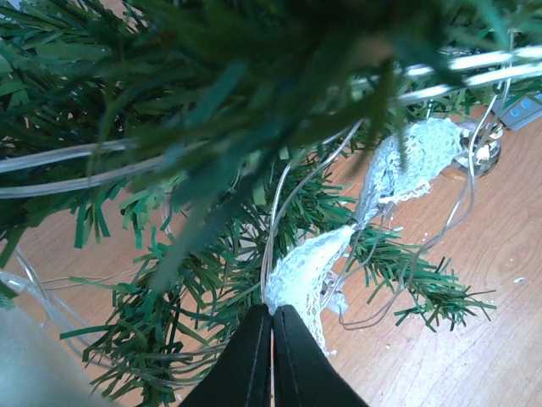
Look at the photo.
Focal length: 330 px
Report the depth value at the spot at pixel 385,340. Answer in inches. 11.6 in.
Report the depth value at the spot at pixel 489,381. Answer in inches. 11.3 in.
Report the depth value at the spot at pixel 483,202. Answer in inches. 13.3 in.
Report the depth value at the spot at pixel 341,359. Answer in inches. 11.4 in.
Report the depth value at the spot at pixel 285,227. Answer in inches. 6.4 in.
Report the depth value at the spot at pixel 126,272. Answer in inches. 12.0 in.
